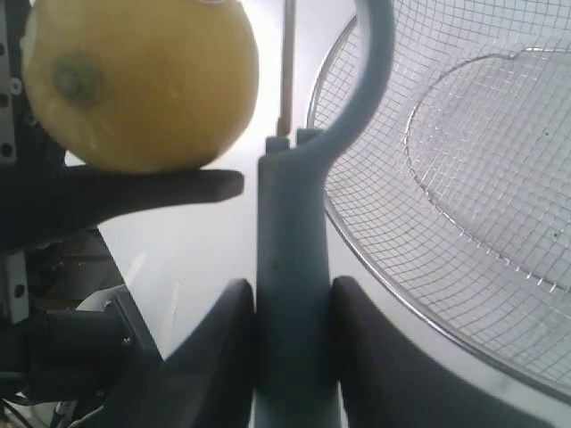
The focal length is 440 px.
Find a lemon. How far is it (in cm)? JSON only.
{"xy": [143, 81], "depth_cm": 9.5}
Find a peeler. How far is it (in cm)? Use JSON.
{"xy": [291, 267], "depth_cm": 10.3}
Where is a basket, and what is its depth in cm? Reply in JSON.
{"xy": [465, 178], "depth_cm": 29.1}
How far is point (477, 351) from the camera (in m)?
0.200
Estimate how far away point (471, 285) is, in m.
0.264
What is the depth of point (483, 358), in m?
0.197
